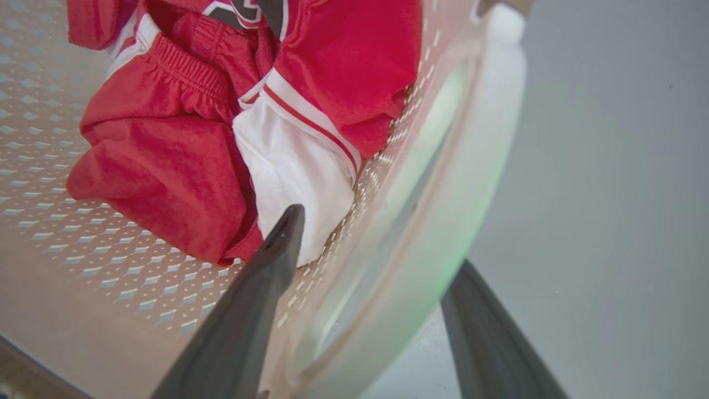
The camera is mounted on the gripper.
[request] Find the real distance, not the image one, between the spot at <221, 240> and the spot at <209, 69>. In inches, please.
[reply] 4.9
[request] Depth to the spot at <650, 116>, please. In inches, please.
[reply] 8.5
[request] How far is the spot at <112, 146> from the spot at <499, 198>? In inches, please.
[reply] 12.0
[request] Estimate the camera's range to the spot at <209, 69>. In inches, please.
[reply] 7.6
